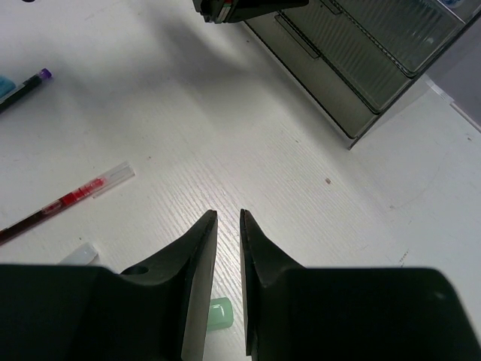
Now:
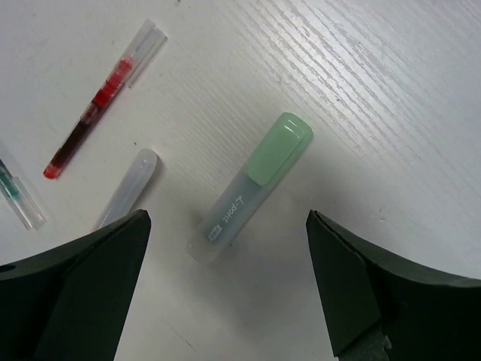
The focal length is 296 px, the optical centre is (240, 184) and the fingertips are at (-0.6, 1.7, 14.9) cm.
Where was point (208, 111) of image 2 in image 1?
[148, 227]
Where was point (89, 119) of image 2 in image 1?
[49, 211]
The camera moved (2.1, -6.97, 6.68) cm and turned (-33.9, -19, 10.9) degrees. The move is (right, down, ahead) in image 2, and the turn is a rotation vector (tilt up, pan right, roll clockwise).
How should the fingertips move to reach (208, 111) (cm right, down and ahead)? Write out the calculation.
In image 1: (148, 227)
Lens distortion: small
Corrected for the turn = (148, 227) rotated by (33.9, 19, -10.9) degrees = (240, 52)
Parallax in y = 52 − 111 = -59 px
Pixels from centre = 52 − 184 = -132 px
Depth = (focal length × move down − pixels from centre × move ahead) ÷ parallax = (296 × (-6.97) − (-132) × 6.68) ÷ (-59) = (-2063.12 − (-881.76)) ÷ (-59) = -1181.36 ÷ (-59) = 20.0 cm
Right of the camera = (x − centre x) × depth ÷ focal length = (208 − 240) × 20.0 ÷ 296 = -2.2 cm
Down from the camera = (y − centre y) × depth ÷ focal length = (111 − 184) × 20.0 ÷ 296 = -4.9 cm
Offset = (right, down, depth) − fingertips = (-2.2, -4.9, 20.0) − (-0.6, 1.7, 14.9) = (-1.6, -6.6, 5.1) cm
Between the fingers? no
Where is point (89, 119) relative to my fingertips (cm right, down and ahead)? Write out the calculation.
In image 1: (49, 211)
Lens distortion: small
Corrected for the turn = (49, 211) rotated by (33.9, 19, -10.9) degrees = (149, 59)
Parallax in x = 149 − 89 = 60 px
Pixels from centre = 149 − 240 = -91 px
Depth = (focal length × move right − pixels from centre × move ahead) ÷ parallax = (296 × 2.1 − (-91) × 6.68) ÷ 60 = (621.6 − (-607.88)) ÷ 60 = 1229.48 ÷ 60 = 20.5 cm
Right of the camera ≈ -10.6 cm
Down from the camera ≈ -4.6 cm
Offset = (right, down, depth) − fingertips = (-10.6, -4.6, 20.5) − (-0.6, 1.7, 14.9) = (-10.0, -6.3, 5.6) cm
Between the fingers? no
